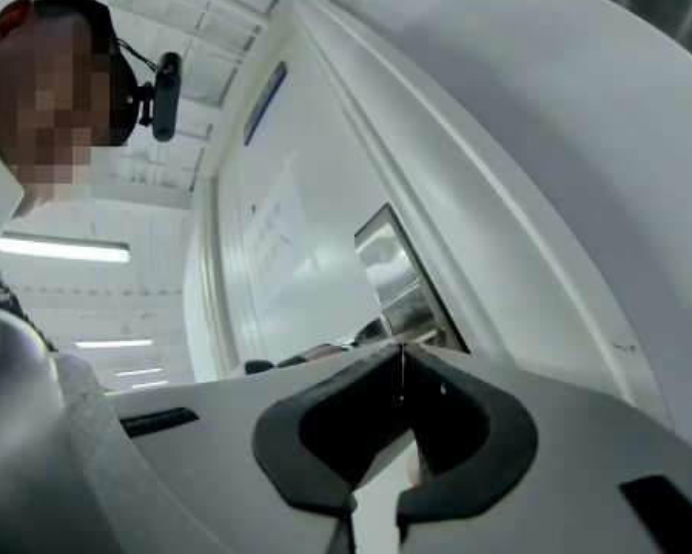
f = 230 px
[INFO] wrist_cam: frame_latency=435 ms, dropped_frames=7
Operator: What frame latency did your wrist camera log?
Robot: 435 ms
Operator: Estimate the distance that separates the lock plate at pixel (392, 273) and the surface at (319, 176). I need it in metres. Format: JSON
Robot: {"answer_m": 0.223}
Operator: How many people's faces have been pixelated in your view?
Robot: One
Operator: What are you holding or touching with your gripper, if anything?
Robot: I can't see anything held in the gripper; its black fingertips are just meeting each other.
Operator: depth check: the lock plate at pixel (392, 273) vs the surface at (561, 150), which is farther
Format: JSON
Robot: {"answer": "lock plate at pixel (392, 273)"}
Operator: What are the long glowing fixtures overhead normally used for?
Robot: Lighting the room
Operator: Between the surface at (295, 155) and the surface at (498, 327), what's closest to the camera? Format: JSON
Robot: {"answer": "surface at (498, 327)"}
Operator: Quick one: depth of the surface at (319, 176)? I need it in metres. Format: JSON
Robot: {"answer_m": 0.372}
